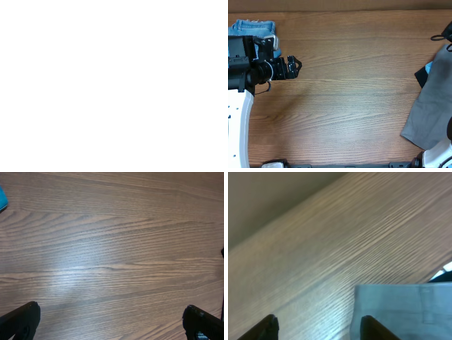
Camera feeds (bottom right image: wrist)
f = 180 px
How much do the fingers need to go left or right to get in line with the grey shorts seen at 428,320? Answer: 14.9 centimetres to the right
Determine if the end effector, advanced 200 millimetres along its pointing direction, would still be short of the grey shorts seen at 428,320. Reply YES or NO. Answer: NO
